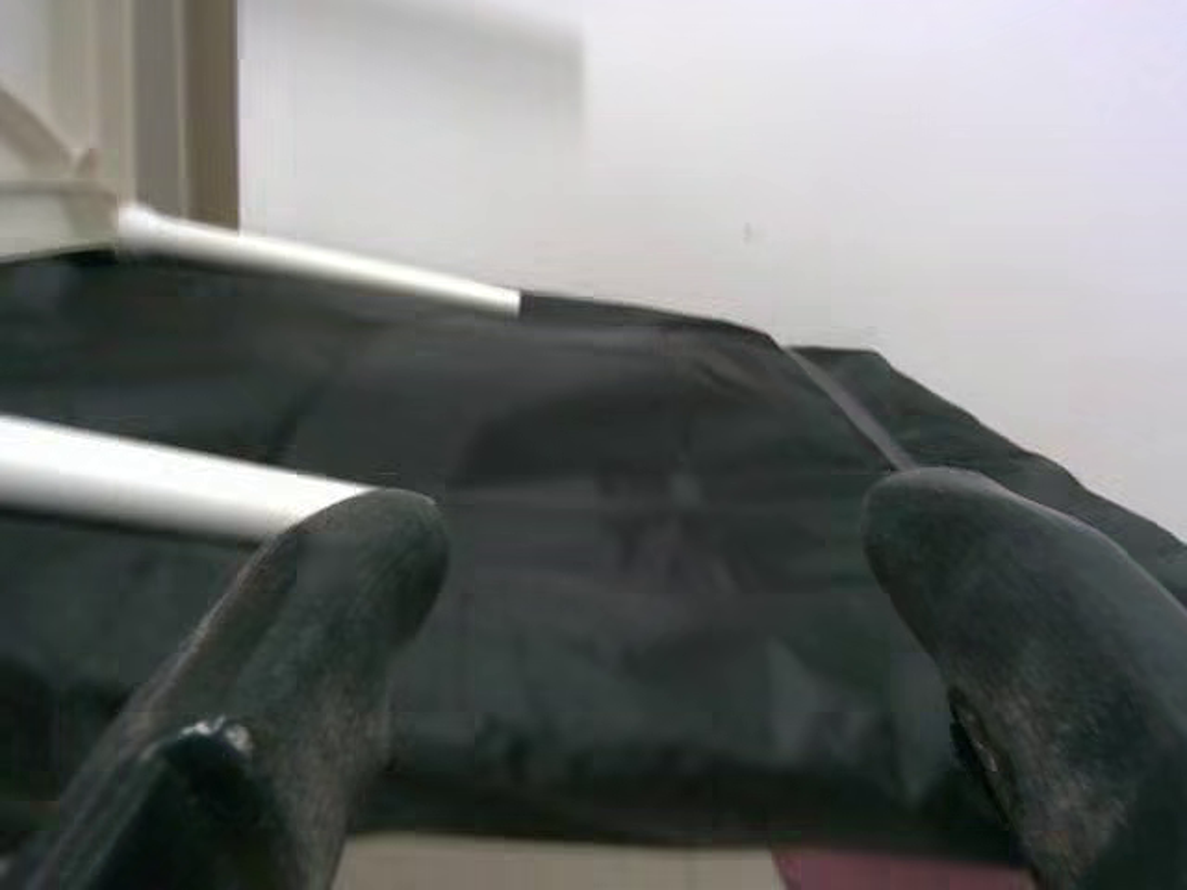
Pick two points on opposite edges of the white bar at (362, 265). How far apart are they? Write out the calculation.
True size: about 36.1 cm
Endpoints: (117, 225), (518, 291)
Size in the image = sqrt((518 - 117)^2 + (291 - 225)^2) = 406 px
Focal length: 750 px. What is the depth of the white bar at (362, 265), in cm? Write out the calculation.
Depth = focal length * true size / size in the image = 750 * 36.1 / 406 = 66.7 cm
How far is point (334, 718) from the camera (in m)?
0.067
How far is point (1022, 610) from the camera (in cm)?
7.0
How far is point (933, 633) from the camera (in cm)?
8.4
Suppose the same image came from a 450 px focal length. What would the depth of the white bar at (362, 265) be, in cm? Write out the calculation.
Depth = focal length * true size / size in the image = 450 * 36.1 / 406 = 40.0 cm
